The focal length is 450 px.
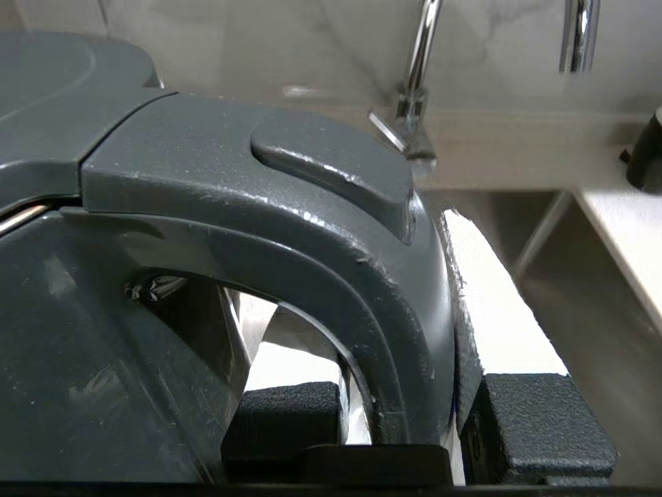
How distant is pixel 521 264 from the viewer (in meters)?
0.73

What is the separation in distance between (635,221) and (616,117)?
0.19m

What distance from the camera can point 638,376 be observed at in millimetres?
513

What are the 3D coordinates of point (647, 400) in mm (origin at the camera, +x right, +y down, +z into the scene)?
(370, 177, 498)

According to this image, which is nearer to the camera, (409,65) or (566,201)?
(409,65)

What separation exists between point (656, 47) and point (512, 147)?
0.23 m

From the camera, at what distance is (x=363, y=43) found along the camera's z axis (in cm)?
54.3

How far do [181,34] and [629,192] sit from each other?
623mm

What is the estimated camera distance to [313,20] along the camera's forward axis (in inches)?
20.38

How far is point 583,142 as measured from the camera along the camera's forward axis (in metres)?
0.67

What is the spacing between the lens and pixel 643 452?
49.4 centimetres

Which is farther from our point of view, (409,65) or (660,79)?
(660,79)

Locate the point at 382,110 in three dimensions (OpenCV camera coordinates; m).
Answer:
(0.070, -0.184, 0.601)

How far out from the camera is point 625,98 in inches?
25.57

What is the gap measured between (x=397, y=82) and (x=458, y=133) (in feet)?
0.41

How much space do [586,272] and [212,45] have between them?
1.855ft

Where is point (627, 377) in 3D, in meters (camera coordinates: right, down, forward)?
(0.367, 0.160, 0.529)

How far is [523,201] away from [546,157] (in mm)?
82

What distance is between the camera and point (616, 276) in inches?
21.60

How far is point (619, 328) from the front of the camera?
543 millimetres

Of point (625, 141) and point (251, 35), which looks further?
point (625, 141)
